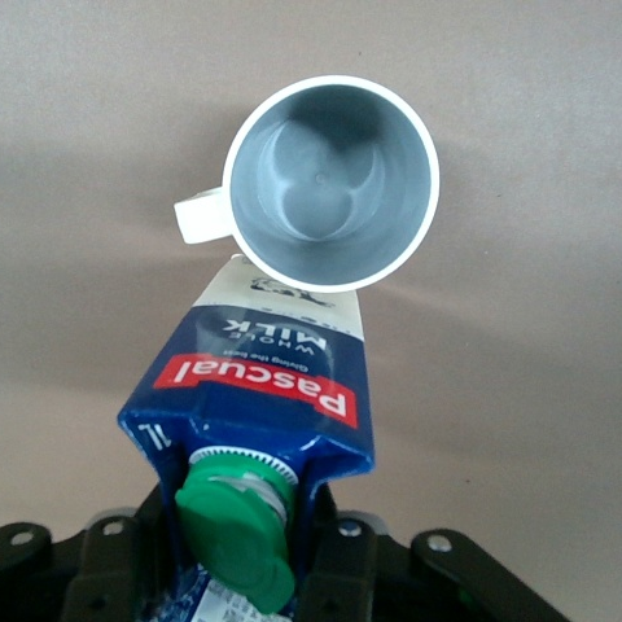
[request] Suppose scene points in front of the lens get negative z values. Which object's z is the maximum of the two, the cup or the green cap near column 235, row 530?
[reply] The green cap.
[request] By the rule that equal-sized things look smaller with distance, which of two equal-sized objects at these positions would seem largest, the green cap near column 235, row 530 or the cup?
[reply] The green cap.
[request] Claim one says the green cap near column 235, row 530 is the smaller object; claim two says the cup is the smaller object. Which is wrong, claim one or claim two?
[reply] Claim two.
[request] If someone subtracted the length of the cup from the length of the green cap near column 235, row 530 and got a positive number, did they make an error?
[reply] Yes.
